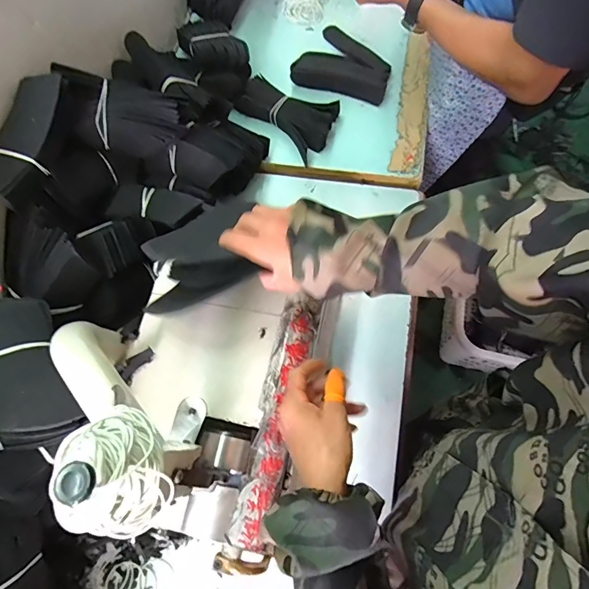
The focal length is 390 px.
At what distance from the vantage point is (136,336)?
1.614ft

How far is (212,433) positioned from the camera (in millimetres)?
448

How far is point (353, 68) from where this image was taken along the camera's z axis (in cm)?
75.2

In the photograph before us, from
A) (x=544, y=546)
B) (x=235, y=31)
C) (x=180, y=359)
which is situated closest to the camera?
(x=544, y=546)

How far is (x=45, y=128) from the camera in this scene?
0.460 metres

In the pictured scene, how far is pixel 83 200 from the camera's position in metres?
0.530

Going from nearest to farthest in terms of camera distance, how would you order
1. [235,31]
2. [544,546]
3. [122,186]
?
1. [544,546]
2. [122,186]
3. [235,31]

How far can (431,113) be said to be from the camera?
0.720 metres

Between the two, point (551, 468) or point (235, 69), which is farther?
point (235, 69)

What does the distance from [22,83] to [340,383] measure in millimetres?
515

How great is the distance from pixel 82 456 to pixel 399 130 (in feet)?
2.347

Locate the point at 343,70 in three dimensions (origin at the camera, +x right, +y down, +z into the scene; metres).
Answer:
(0.094, -0.429, 0.752)

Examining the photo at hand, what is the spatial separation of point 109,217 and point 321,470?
0.448 metres

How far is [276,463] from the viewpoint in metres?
0.436

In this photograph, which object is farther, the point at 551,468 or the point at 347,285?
the point at 347,285

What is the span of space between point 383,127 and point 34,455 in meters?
0.732

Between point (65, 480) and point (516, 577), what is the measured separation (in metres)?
0.295

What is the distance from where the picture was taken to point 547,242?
0.974 ft

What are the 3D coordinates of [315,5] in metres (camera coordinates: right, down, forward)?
(0.044, -0.616, 0.835)

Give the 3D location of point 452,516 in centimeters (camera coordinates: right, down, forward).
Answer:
(14.1, 19.8, 35.1)

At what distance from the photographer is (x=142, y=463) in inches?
10.28

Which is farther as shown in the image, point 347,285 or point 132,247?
point 132,247

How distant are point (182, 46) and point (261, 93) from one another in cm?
23.5
